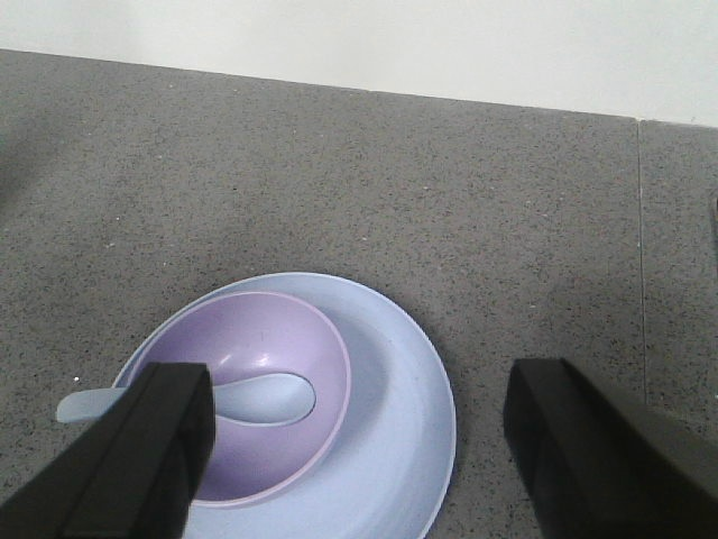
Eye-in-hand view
Could you estimate how far the surface at (513, 480) is from the camera?
33.7 centimeters.
Could you estimate how far the surface at (322, 367) is from the camera?
36.6 centimeters.
Could you estimate how far the surface at (618, 133) is from the camera?
54.2 centimeters.
Could you estimate how far the surface at (109, 231) is from the camera?
49.6 centimeters.
Could you estimate how far the surface at (25, 108) is from the camera?
63.5 centimeters.
Could you estimate how far the surface at (48, 434) is from the camera?
37.1 centimeters.
